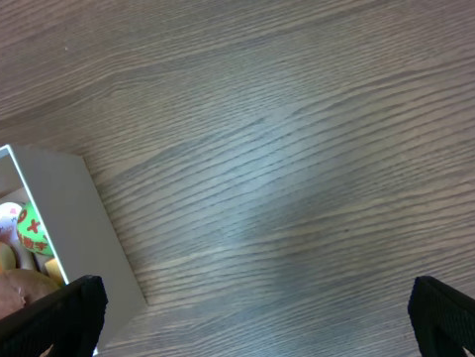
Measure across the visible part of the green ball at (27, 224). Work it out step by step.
Physical size ~ 4.4 cm
Edge pixels: (21, 209), (38, 252)
Size in the image = sqrt((38 - 21)**2 + (252 - 209)**2) = 46 px
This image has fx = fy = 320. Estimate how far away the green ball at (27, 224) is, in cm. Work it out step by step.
Depth = focal length * physical size / size in the image = 320 * 4.4 / 46 = 30.6 cm
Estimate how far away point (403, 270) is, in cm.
33.7
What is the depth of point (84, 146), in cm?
36.6
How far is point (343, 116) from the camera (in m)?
0.346
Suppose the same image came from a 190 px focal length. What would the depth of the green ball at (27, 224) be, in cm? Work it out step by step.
Depth = focal length * physical size / size in the image = 190 * 4.4 / 46 = 18.2 cm
